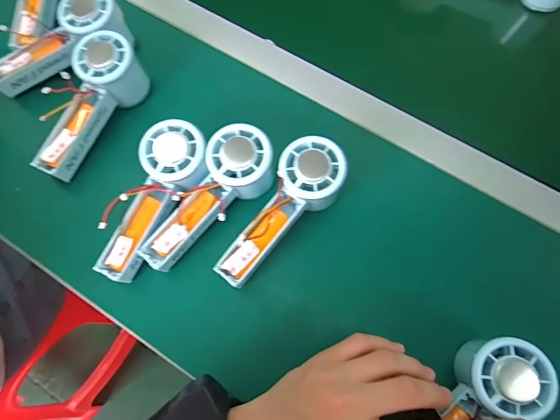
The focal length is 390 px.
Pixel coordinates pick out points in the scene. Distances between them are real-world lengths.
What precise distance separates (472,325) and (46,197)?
51.5 cm

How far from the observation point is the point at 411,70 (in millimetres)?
1274

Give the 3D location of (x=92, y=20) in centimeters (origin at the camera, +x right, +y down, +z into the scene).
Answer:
(-18.9, -19.2, 39.6)

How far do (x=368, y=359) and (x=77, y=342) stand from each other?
3.449 feet

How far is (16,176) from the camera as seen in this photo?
41.1 centimetres

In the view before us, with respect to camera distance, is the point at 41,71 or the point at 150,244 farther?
the point at 41,71

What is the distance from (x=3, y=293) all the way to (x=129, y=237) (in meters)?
0.336

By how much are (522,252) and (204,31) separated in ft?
1.471

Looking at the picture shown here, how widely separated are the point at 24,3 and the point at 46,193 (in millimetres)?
220

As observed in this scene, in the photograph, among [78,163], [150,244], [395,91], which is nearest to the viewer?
[150,244]

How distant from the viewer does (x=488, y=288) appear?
1.542 ft

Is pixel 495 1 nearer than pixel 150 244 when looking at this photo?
No

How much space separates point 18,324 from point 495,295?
2.134ft

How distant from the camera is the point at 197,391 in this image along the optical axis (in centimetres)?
26.0

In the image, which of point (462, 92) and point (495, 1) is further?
point (462, 92)

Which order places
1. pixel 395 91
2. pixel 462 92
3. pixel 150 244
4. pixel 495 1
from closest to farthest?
pixel 150 244, pixel 495 1, pixel 462 92, pixel 395 91

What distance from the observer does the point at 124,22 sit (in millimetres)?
445

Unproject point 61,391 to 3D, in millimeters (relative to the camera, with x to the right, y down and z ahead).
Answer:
(-587, 487, 1054)

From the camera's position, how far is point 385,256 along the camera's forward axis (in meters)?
0.505

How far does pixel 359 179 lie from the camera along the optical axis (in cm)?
45.0

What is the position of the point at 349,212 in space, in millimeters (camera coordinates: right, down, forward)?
(83, 2, 466)

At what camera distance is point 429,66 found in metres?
1.241

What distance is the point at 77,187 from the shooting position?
41.0 cm
